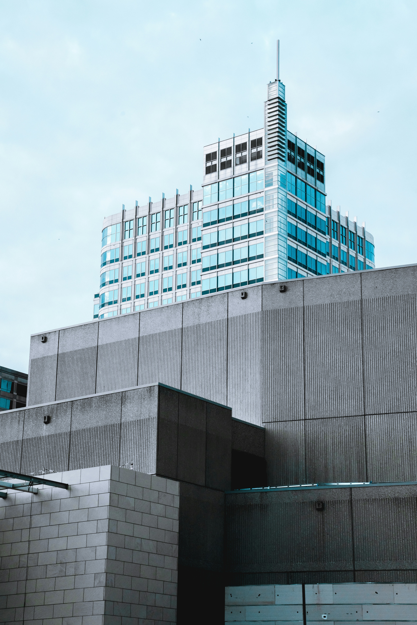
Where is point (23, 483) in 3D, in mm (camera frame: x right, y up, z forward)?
(-6770, -6248, 30516)

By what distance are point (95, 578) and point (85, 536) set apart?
1.48 meters

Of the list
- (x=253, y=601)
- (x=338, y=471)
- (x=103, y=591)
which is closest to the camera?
(x=103, y=591)

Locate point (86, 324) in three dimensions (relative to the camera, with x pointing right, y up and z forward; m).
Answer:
(-7.34, -0.71, 50.34)

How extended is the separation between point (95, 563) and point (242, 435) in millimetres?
13945

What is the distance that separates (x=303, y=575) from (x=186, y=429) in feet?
26.2

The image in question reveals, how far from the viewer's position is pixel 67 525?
29109 mm

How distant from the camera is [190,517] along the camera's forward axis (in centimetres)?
3575

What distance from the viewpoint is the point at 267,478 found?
41750mm

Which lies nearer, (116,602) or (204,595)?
(116,602)

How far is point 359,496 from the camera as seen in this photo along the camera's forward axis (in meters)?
35.5

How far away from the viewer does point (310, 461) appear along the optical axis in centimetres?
4119

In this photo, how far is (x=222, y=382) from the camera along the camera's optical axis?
44500 mm

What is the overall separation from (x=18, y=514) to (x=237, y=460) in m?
14.1

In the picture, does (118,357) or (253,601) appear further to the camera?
(118,357)

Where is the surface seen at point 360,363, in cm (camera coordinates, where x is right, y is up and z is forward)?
(747, -250, 4109)

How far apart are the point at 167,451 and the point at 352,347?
11481 mm

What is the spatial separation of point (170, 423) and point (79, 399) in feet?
17.7

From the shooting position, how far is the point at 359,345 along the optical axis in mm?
41250

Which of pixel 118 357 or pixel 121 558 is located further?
pixel 118 357

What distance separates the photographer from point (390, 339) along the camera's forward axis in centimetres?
4072

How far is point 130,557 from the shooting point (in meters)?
29.1

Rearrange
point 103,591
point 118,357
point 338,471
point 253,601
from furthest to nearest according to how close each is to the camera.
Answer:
1. point 118,357
2. point 338,471
3. point 253,601
4. point 103,591
